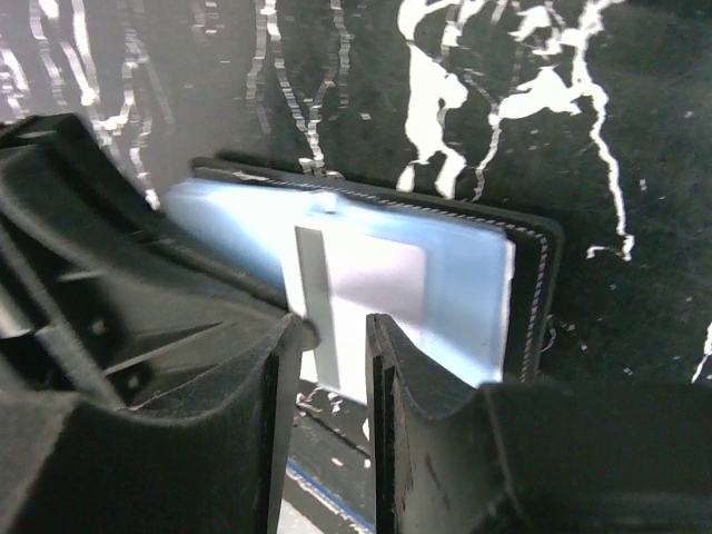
Find the distance between point 379,66 and the camera. Report lengths in m.
Answer:
0.130 meters
Find the distance between point 152,333 and the camera. Report lengths in m.
Answer:
0.163 meters
Find the distance between point 383,26 and the camera. Report lengths in m.
Answer:
0.124 meters
